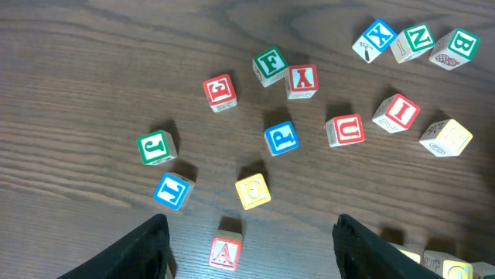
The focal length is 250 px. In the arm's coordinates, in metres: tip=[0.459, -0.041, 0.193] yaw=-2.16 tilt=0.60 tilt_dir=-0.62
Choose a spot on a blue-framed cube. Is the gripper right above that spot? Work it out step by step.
Blue-framed cube: pixel (281, 136)
Going straight down, the gripper lands at: (244, 195)
Gap right in the image ≈ 0.038 m
Gap up in the image ≈ 0.062 m
Image right, in the arm's axes = (cos(yaw), sin(yaw)) = (cos(-2.16), sin(-2.16)) = (-0.556, -0.831)
Image up, in the arm's axes = (-sin(yaw), cos(yaw)) = (0.831, -0.556)
Move = gap right × image right + gap up × image up = 0.038 × (-0.556, -0.831) + 0.062 × (0.831, -0.556) = (0.030, -0.066) m
Goal = tip + move = (0.459, -0.041) + (0.030, -0.066) = (0.489, -0.107) m
Length of the move = √(0.030² + (-0.066)²) = 0.072 m
Lined up (within 0.02 m)? 0.072 ≥ 0.02, so no
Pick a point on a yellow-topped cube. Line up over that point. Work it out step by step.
Yellow-topped cube: pixel (251, 187)
Going straight down, the gripper lands at: (244, 195)
Gap right in the image ≈ 0.007 m
Gap up in the image ≈ 0.008 m
Image right, in the arm's axes = (cos(yaw), sin(yaw)) = (cos(-2.16), sin(-2.16)) = (-0.556, -0.831)
Image up, in the arm's axes = (-sin(yaw), cos(yaw)) = (0.831, -0.556)
Move = gap right × image right + gap up × image up = 0.007 × (-0.556, -0.831) + 0.008 × (0.831, -0.556) = (0.003, -0.010) m
Goal = tip + move = (0.459, -0.041) + (0.003, -0.010) = (0.462, -0.051) m
Length of the move = √(0.003² + (-0.010)²) = 0.010 m
Lined up to begin with (within 0.02 m)? 0.010 < 0.02, so yes
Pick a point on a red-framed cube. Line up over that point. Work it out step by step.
Red-framed cube: pixel (219, 88)
Going straight down, the gripper lands at: (244, 195)
Gap right in the image ≈ -0.029 m
Gap up in the image ≈ 0.113 m
Image right, in the arm's axes = (cos(yaw), sin(yaw)) = (cos(-2.16), sin(-2.16)) = (-0.556, -0.831)
Image up, in the arm's axes = (-sin(yaw), cos(yaw)) = (0.831, -0.556)
Move = gap right × image right + gap up × image up = -0.029 × (-0.556, -0.831) + 0.113 × (0.831, -0.556) = (0.110, -0.039) m
Goal = tip + move = (0.459, -0.041) + (0.110, -0.039) = (0.569, -0.080) m
Length of the move = √(0.110² + (-0.039)²) = 0.117 m
Lined up to begin with (within 0.02 m)? 0.117 ≥ 0.02, so no
